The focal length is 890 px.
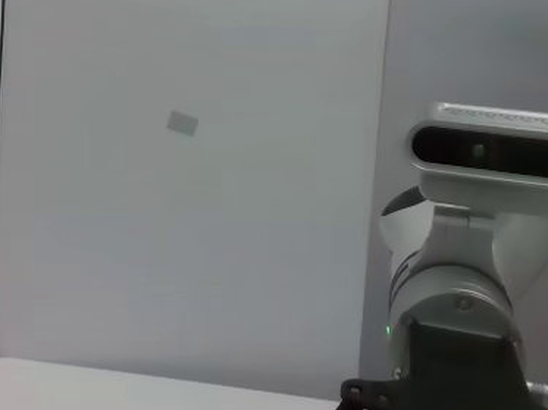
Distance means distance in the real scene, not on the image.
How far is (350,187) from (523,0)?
2.150 ft

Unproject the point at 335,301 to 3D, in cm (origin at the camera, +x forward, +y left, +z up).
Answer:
(93.8, -6.3, -10.0)

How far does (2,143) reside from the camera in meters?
0.906

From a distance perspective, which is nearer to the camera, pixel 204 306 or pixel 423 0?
pixel 204 306

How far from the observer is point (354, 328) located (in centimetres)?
94.0

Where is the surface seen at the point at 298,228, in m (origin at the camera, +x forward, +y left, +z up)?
(0.930, -0.026, -0.024)

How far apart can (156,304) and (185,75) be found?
0.241 meters

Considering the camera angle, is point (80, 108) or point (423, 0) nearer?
point (80, 108)

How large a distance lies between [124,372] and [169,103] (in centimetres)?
28.4

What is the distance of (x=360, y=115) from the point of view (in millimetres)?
918

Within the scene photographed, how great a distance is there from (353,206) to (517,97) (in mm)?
614

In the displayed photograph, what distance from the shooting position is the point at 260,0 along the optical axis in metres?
0.899

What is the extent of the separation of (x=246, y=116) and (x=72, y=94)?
0.591 ft

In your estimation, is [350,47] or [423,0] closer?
[350,47]

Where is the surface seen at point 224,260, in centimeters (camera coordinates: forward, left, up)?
(93.2, 5.2, -5.8)

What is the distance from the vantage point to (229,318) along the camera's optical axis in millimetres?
939

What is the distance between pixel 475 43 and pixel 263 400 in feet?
2.528

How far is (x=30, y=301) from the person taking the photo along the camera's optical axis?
93.1cm

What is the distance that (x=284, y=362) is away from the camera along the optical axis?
94.3 centimetres

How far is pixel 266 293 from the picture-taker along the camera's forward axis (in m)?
0.936

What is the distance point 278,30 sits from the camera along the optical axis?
903 mm
